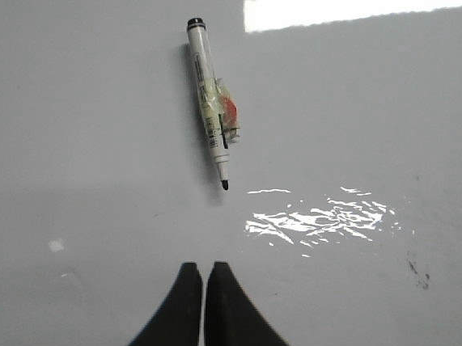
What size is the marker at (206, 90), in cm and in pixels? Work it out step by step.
Real size ≈ 13.4 cm
Endpoints: (192, 19), (227, 188)
Size in pixels = sqrt((227 - 192)^2 + (188 - 19)^2) = 173 px
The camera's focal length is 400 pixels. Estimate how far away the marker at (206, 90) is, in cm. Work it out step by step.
Distance = focal length * real size / size in pixels = 400 * 13.4 / 173 = 31.0 cm
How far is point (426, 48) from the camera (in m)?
0.331
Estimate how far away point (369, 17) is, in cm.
33.4
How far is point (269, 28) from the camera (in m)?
0.335
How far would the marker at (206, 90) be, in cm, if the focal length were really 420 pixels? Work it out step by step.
Distance = focal length * real size / size in pixels = 420 * 13.4 / 173 = 32.5 cm
